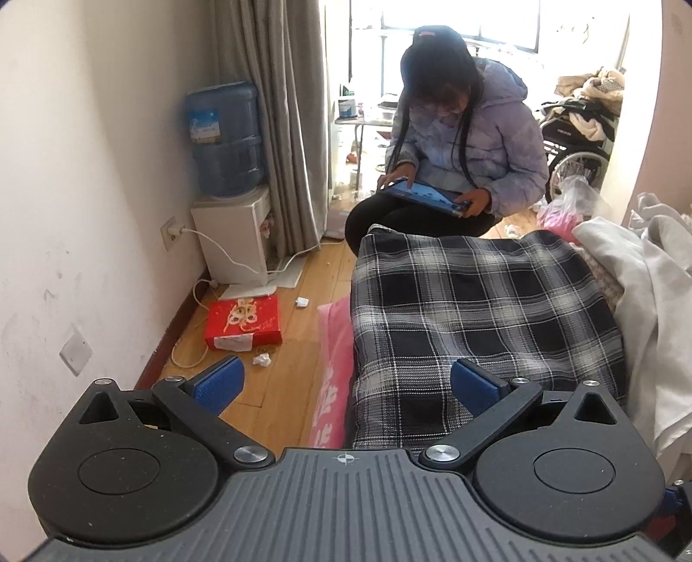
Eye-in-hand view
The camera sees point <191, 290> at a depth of 108.9 centimetres.
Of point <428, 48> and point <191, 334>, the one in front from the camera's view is point <428, 48>.
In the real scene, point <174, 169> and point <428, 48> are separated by 83.0 centimetres, point to point.
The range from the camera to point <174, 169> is 89.7 centimetres.
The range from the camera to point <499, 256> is 27.7 centimetres.
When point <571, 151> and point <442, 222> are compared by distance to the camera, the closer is point <442, 222>.
